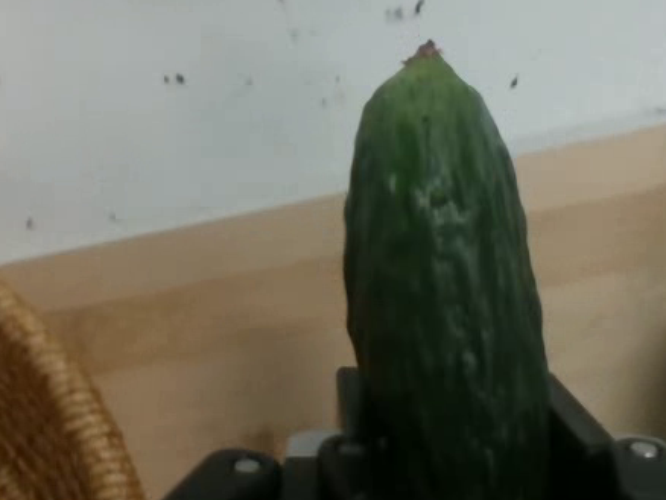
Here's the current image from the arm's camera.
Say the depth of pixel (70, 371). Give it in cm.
About 21.1 cm.
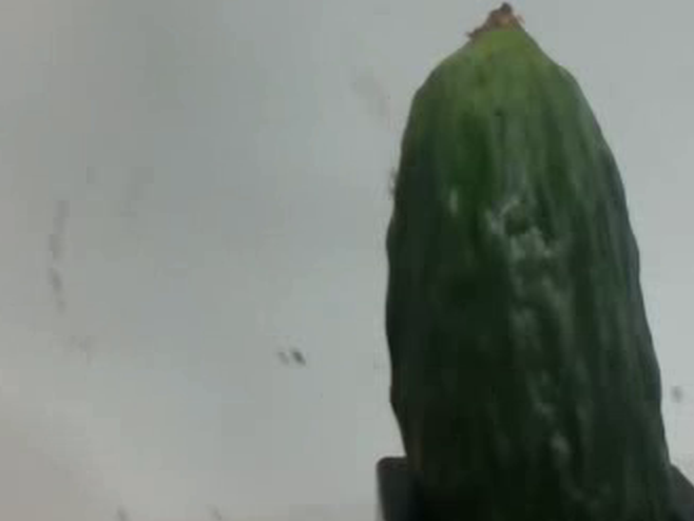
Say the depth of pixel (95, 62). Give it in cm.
About 45.2 cm.
